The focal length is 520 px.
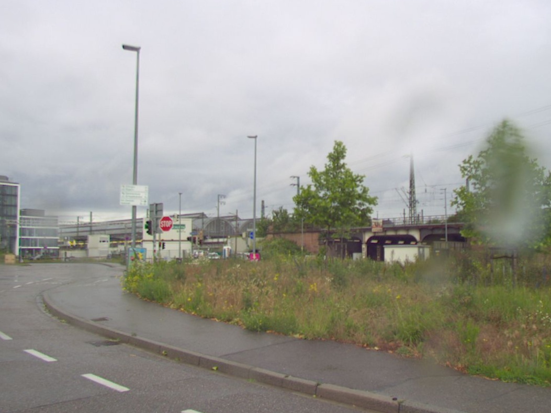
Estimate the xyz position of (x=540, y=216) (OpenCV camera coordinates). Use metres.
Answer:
(7.90, 0.30, 15.18)

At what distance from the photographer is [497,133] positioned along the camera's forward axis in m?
16.4

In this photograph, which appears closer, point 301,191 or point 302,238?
point 301,191

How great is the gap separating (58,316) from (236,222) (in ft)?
213

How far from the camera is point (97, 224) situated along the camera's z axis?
72.0 meters

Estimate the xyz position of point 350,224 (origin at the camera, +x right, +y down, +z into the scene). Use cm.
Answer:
(336, 77, 2313)

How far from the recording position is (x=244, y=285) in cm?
1366

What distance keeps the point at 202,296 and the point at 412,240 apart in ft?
217

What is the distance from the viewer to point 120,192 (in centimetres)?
1964

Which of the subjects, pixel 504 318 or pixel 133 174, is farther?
pixel 133 174

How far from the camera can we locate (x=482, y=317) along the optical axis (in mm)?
9348

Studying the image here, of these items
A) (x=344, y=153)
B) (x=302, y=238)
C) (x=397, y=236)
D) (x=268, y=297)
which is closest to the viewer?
(x=268, y=297)

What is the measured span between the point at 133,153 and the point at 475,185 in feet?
40.2

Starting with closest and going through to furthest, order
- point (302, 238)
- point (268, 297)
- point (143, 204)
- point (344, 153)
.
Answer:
point (268, 297) → point (143, 204) → point (344, 153) → point (302, 238)

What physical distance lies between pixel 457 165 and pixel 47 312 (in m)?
12.5

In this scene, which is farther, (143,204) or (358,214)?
(358,214)

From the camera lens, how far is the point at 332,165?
993 inches

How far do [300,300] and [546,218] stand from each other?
852 centimetres

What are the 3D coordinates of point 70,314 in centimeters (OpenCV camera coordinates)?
(-421, 218, 1094)

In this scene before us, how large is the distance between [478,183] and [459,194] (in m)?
1.08

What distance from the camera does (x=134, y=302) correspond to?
569 inches

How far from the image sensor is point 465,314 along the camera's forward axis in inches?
347

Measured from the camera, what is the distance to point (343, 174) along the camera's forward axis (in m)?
25.7
